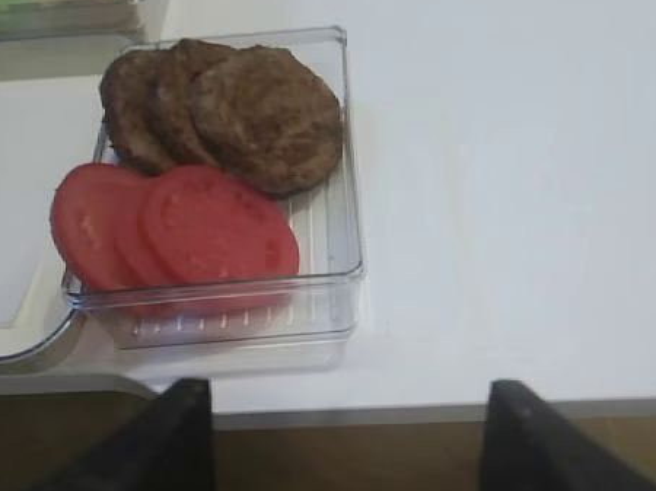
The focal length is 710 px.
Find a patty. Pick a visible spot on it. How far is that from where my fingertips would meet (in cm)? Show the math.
Where the fingertips would meet: at (348, 431), depth ≈ 12.2 cm
Patty: at (267, 117), depth ≈ 39.0 cm
Ahead = object depth - fingertip depth = 39.0 - 12.2 = 26.8 cm
Right of the fingertips ≈ -4.5 cm
Down from the fingertips ≈ -11.7 cm
Distance = √(ahead² + right² + down²) = √(26.8² + (-4.5)² + (-11.7)²) = 29.6 cm
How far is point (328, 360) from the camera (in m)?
0.339
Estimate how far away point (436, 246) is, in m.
0.379
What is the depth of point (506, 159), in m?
0.416
